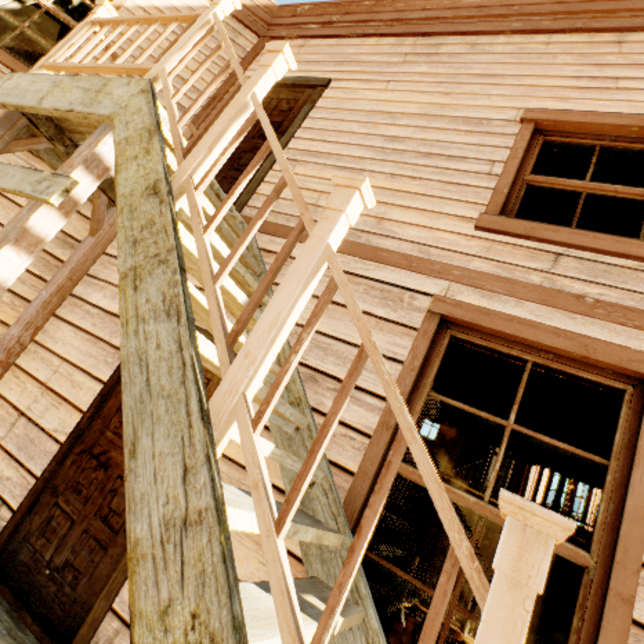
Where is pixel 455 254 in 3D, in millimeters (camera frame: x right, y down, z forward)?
(1018, -526, 3325)

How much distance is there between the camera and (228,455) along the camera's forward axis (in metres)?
3.20

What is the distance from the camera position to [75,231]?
4.78 meters

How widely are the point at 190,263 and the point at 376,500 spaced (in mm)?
1746

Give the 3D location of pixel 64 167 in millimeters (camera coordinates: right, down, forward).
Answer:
(-1665, -1006, 2786)

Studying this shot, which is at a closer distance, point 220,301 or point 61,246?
point 220,301

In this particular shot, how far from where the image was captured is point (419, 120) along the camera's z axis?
13.5ft

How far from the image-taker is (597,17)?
3891 mm

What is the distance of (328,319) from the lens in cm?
343

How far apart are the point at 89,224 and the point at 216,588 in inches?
182

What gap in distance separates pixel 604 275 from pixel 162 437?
2857mm

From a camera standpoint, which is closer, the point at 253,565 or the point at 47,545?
the point at 253,565

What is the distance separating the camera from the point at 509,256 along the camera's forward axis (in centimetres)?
318

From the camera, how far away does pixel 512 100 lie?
385cm

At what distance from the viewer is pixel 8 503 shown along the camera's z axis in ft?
11.8

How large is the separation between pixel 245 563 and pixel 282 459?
1034 millimetres

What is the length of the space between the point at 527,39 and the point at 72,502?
18.9 ft

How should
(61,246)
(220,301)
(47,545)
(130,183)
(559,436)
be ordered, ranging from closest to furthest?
(220,301)
(130,183)
(559,436)
(47,545)
(61,246)

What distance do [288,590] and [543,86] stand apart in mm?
4380

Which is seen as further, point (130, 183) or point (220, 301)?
point (130, 183)

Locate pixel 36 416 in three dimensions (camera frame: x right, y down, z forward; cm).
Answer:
(-245, 79, 393)

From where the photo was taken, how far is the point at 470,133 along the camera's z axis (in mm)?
3828

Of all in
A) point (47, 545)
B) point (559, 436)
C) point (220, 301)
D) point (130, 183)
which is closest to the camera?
point (220, 301)
